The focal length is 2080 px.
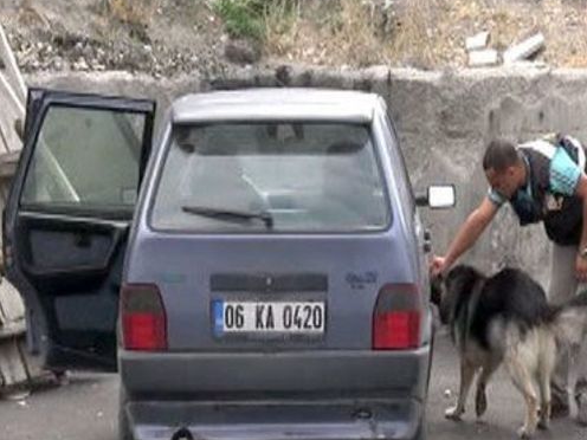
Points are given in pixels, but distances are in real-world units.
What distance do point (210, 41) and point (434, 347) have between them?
12.3 ft

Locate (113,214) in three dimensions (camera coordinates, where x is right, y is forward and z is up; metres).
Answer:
(-0.89, 10.29, 0.03)

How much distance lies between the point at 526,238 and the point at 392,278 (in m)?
5.28

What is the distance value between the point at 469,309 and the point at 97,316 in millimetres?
1922

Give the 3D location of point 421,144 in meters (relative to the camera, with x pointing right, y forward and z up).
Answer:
(0.87, 14.17, 0.51)

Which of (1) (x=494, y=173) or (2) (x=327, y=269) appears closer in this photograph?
(2) (x=327, y=269)

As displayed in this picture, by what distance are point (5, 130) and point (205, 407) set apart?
4.54 meters

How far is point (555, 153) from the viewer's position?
1080 centimetres

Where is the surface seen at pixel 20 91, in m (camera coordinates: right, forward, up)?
(-1.70, 12.95, 0.80)

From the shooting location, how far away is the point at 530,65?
14267mm

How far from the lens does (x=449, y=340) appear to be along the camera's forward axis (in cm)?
1266

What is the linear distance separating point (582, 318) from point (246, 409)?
2.56 metres

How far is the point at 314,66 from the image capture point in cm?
1476

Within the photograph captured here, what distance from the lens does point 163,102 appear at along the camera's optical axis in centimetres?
1414

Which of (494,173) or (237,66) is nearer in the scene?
(494,173)

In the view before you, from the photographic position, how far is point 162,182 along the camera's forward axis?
29.6ft

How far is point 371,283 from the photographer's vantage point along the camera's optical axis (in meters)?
8.69

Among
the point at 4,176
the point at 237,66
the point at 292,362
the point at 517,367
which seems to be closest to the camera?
the point at 292,362

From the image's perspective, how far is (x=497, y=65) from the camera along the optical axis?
14.4 metres

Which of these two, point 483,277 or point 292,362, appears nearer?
point 292,362

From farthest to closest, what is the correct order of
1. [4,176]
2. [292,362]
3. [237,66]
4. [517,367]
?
[237,66] > [4,176] > [517,367] > [292,362]

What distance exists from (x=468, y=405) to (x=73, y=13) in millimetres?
5627

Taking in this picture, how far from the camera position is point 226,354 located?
8.68 metres
